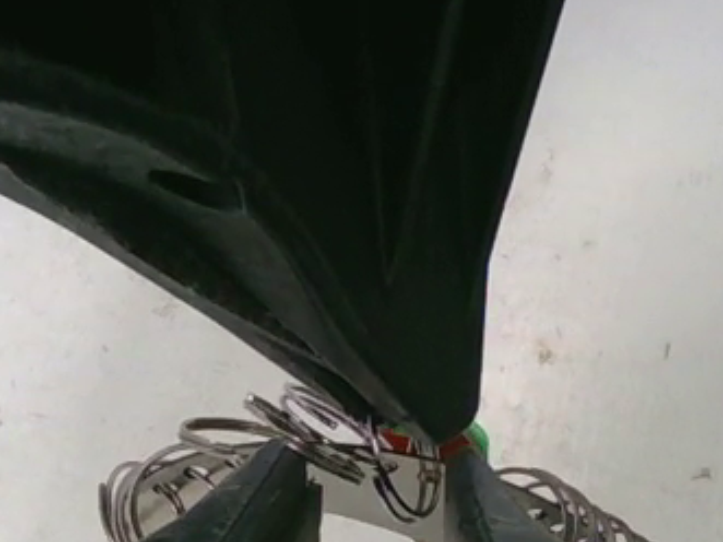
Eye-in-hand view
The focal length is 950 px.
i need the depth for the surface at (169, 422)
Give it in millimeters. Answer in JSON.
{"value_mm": 350}
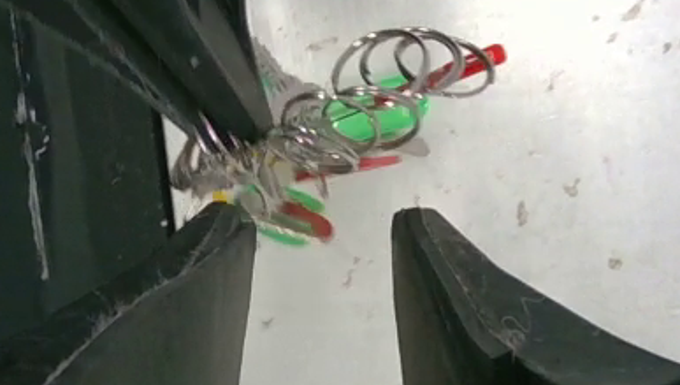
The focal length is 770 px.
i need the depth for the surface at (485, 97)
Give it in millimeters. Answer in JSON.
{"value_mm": 329}
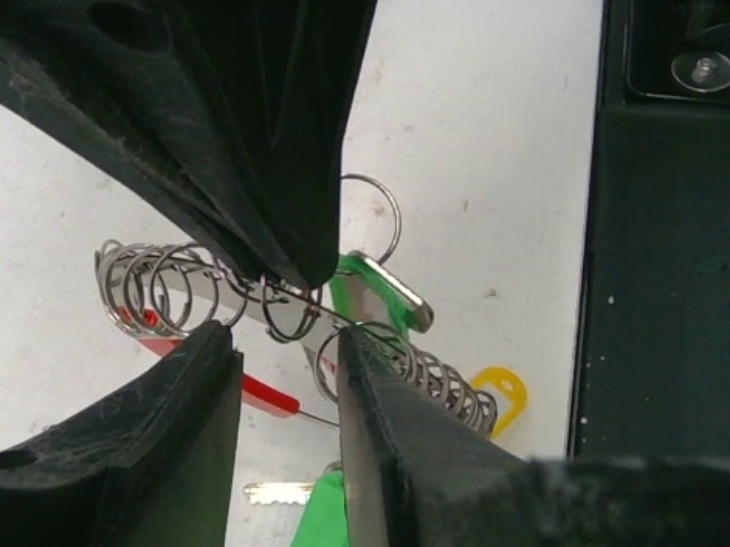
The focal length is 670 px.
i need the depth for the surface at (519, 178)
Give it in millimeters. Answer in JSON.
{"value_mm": 344}
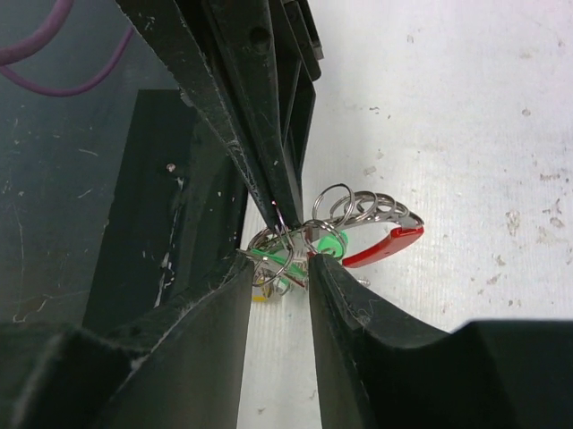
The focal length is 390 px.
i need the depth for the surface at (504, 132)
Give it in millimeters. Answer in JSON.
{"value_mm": 335}
